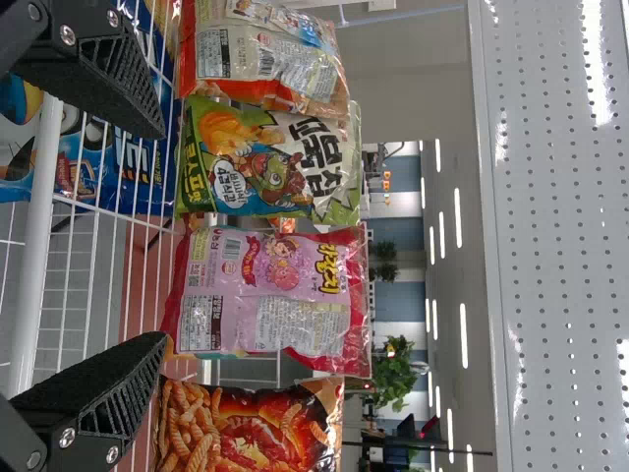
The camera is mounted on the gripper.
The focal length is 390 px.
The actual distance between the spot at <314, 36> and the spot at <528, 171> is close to 30.1 centimetres.
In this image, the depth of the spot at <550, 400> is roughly 40.3 centimetres.
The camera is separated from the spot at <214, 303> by 38.7 centimetres.
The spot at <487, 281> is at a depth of 43.1 centimetres.
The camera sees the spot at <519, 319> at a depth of 41.9 centimetres.
